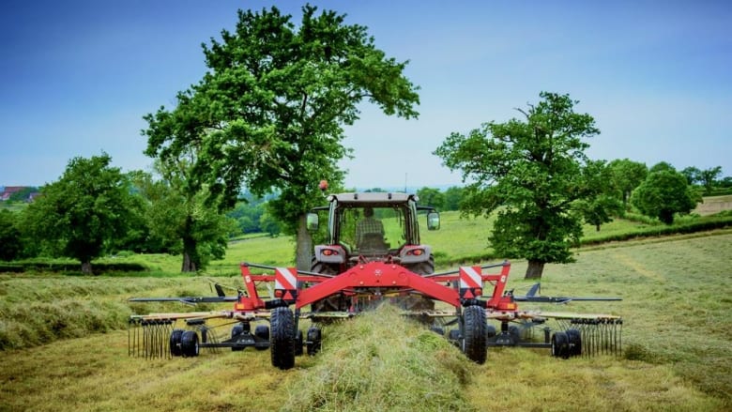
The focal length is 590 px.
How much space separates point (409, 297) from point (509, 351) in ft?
5.40

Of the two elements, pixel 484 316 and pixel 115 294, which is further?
pixel 115 294

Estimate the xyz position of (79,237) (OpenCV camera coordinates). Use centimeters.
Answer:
(-1564, 174, 3195)

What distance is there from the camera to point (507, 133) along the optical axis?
25203 millimetres

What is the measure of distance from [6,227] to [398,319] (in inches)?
1753

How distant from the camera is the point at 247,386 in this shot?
606 cm

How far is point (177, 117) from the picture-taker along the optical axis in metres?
21.3

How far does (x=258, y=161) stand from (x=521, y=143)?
1111 centimetres

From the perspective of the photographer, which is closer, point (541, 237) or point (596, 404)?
point (596, 404)

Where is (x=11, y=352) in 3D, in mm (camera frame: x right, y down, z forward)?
(-5042, 2083, 8336)

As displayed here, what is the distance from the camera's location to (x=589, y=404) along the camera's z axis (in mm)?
5312

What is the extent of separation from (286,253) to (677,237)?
3168 cm

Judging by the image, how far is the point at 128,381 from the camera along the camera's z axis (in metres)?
6.48

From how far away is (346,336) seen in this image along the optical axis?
719 cm

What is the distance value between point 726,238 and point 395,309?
34555 millimetres

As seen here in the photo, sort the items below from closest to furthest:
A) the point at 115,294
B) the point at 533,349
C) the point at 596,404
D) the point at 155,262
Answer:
the point at 596,404 → the point at 533,349 → the point at 115,294 → the point at 155,262

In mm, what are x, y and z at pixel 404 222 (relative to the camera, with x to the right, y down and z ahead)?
(669, 297, 10305)

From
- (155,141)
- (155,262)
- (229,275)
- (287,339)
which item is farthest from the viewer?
(155,262)

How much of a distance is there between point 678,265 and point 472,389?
2711 centimetres

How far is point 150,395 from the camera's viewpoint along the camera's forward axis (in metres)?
5.77

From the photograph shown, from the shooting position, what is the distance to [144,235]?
49.8m

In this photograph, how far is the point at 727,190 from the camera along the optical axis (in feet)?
217

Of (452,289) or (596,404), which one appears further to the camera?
(452,289)
